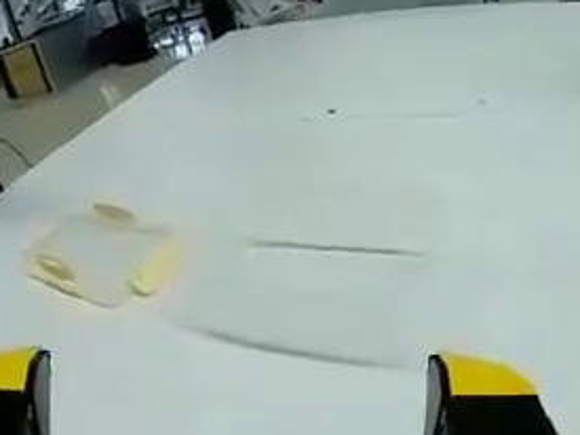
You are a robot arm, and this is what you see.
distance camera the spot at pixel (x=515, y=129)
(Unit: millimeters)
Answer: ~462 mm
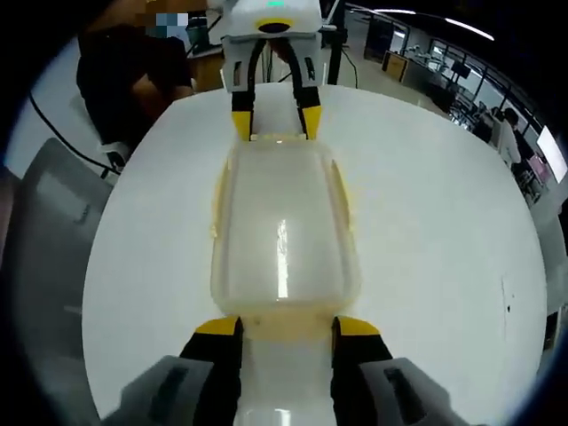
distance camera the spot at pixel (x=178, y=140)
(Unit: millimeters)
Answer: ~221 mm
